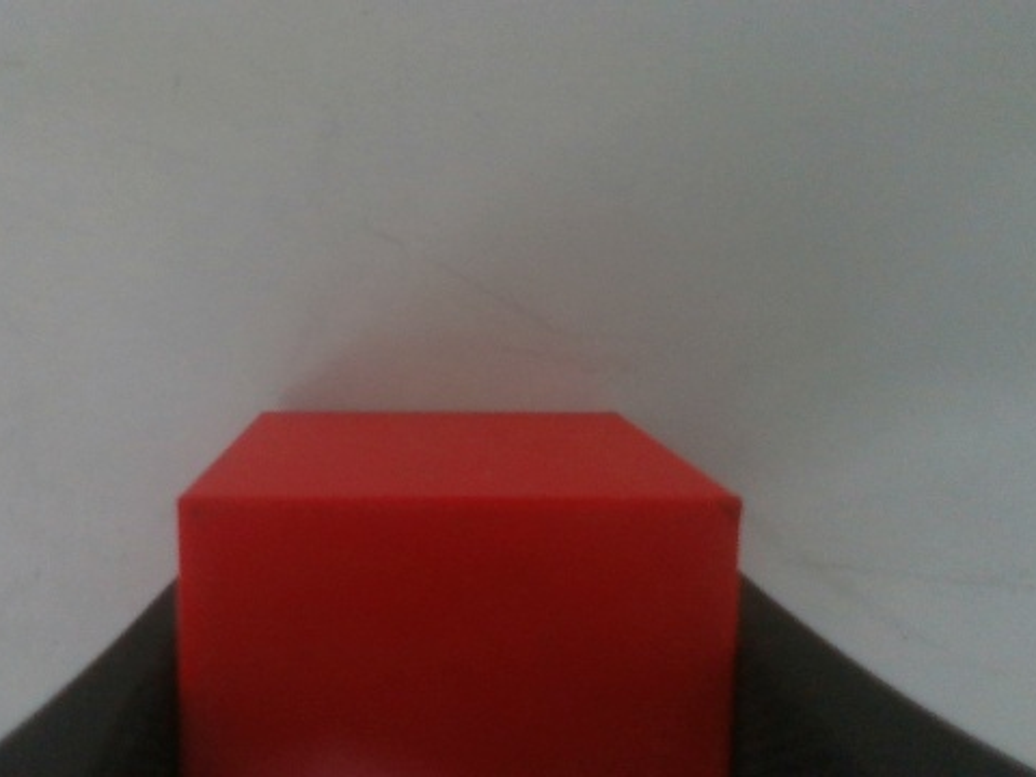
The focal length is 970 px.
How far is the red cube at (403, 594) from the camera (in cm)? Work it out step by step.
Physical size ≈ 5.4 cm
Endpoints: (180, 594), (734, 594)
Apparent size = 734 − 180 = 554 px
Distance from the camera = focal length × physical size ÷ apparent size = 970 × 5.4 ÷ 554 = 9.5 cm
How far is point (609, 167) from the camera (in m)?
0.137
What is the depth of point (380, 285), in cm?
13.8
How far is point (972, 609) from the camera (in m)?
0.146
